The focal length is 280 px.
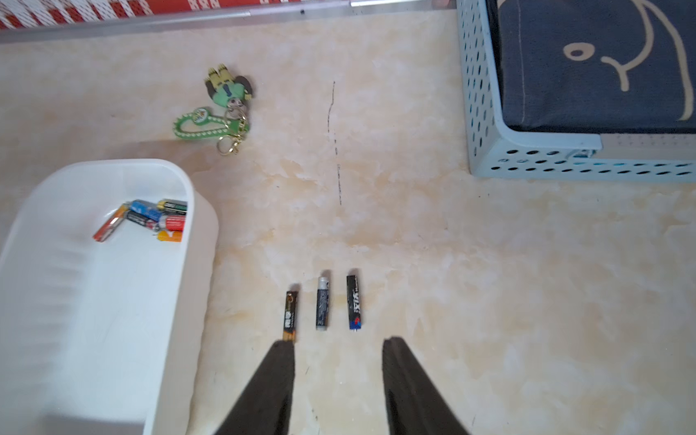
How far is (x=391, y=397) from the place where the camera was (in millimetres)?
85

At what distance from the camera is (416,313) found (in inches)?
9.69

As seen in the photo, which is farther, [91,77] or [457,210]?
[91,77]

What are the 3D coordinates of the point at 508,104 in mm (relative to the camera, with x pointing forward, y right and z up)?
(203, 117, 77)

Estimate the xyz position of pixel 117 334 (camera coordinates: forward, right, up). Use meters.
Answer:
(0.255, -0.219, -0.104)

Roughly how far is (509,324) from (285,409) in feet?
0.714

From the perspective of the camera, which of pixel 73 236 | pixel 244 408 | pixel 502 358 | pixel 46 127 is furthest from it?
pixel 46 127

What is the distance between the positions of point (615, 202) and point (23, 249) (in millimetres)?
527

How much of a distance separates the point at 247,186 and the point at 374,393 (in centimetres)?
21.7

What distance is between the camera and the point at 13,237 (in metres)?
0.221

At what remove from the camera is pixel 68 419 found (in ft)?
0.777

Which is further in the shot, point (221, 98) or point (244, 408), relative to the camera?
point (221, 98)

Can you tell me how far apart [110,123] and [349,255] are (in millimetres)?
339

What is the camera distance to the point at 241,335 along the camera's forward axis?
0.249 meters

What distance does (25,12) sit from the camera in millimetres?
409

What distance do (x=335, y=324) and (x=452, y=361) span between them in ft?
0.326

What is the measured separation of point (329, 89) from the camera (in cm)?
31.9

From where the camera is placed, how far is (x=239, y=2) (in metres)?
0.401

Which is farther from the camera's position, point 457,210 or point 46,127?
point 46,127

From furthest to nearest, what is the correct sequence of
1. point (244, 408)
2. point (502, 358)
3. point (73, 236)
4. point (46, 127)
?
1. point (46, 127)
2. point (73, 236)
3. point (502, 358)
4. point (244, 408)

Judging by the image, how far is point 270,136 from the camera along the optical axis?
0.306 m

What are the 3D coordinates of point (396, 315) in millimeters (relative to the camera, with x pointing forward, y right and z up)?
(247, 42, -80)

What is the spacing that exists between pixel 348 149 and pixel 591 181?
232 mm
